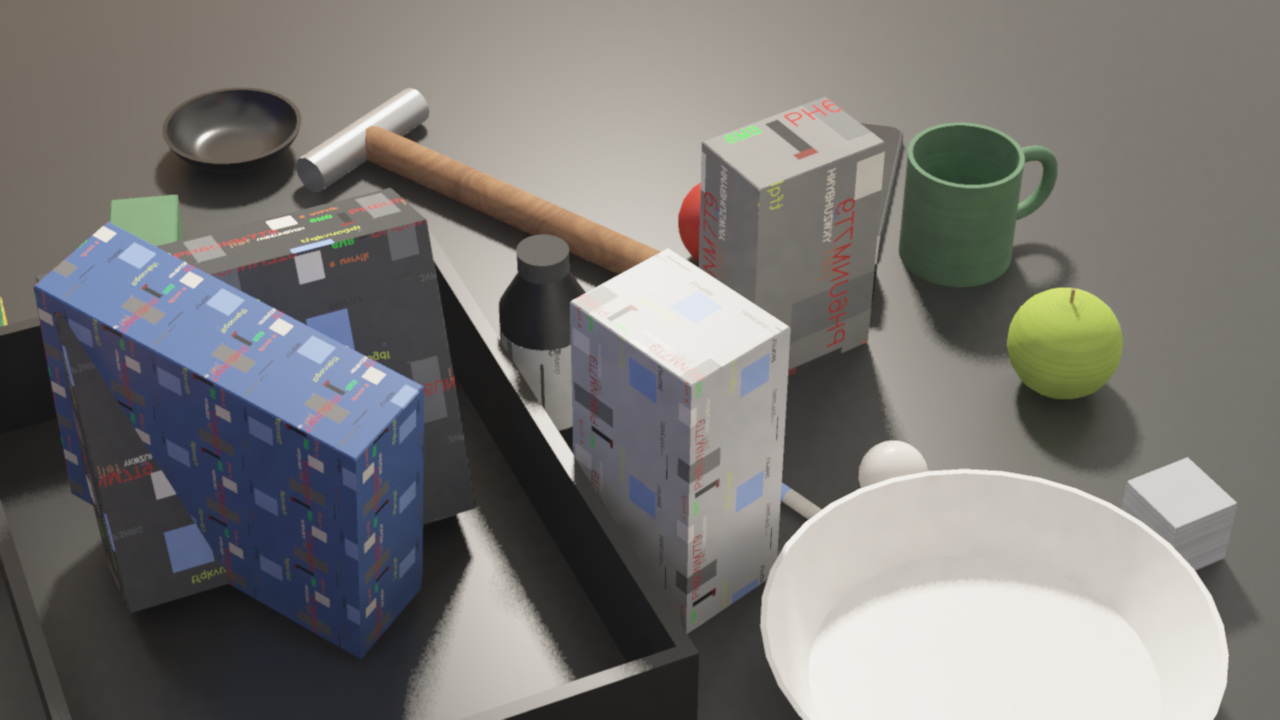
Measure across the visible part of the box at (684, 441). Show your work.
Actual size ~ 11.5 cm
Endpoints: (573, 441), (783, 441)
Size in the image = 783 - 573 = 210 px
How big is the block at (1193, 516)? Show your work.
Actual size ~ 6.0 cm
Endpoints: (1144, 475), (1227, 544)
Size in the image = sqrt((1227 - 1144)**2 + (544 - 475)**2) = 108 px
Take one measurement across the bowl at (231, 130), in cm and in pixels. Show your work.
Actual size ~ 9.5 cm
Endpoints: (162, 130), (298, 130)
Size in the image = 298 - 162 = 136 px
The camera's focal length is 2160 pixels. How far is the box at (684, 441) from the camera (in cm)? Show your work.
Distance = focal length * actual size / size in the image = 2160 * 11.5 / 210 = 118.3 cm
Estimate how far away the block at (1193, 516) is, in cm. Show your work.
Distance = focal length * actual size / size in the image = 2160 * 6.0 / 108 = 120.0 cm
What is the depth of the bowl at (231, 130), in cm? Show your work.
Distance = focal length * actual size / size in the image = 2160 * 9.5 / 136 = 150.9 cm
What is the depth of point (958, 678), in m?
1.148
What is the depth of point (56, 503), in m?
1.252
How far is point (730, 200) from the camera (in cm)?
127.1
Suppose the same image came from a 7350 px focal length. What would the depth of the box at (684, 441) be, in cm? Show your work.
Distance = focal length * actual size / size in the image = 7350 * 11.5 / 210 = 402.5 cm
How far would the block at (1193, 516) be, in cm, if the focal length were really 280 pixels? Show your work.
Distance = focal length * actual size / size in the image = 280 * 6.0 / 108 = 15.6 cm
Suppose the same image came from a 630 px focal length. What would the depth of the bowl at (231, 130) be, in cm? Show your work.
Distance = focal length * actual size / size in the image = 630 * 9.5 / 136 = 44.0 cm
